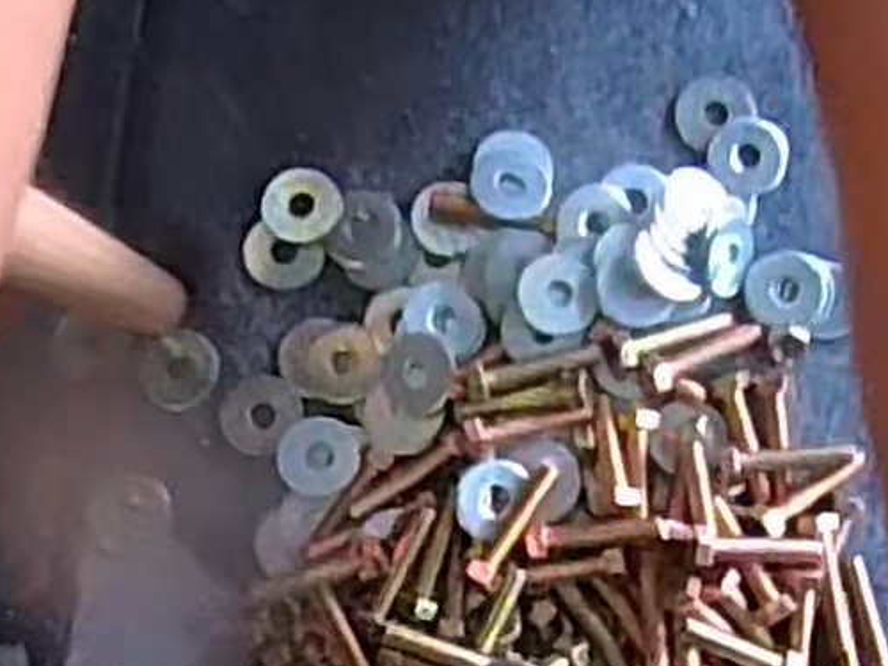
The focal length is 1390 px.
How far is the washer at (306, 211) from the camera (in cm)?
43.1
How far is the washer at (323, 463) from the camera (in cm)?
42.1
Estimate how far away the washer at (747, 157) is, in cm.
43.4
